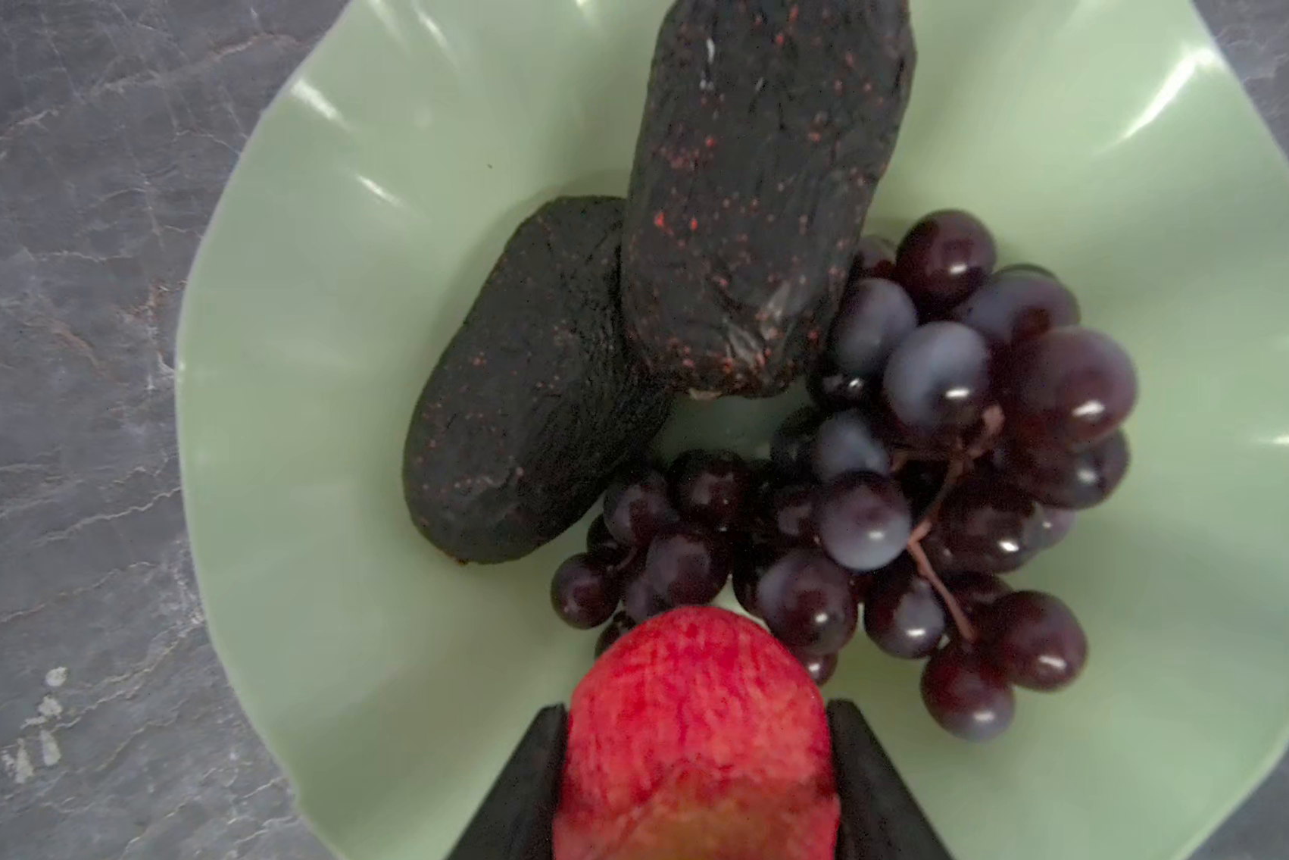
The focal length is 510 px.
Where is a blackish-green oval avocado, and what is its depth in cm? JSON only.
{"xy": [543, 405], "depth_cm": 10.8}
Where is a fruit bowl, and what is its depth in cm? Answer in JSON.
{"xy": [1083, 127], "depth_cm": 11.4}
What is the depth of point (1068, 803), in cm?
10.9
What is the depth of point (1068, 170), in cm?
11.9
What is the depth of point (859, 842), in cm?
6.3
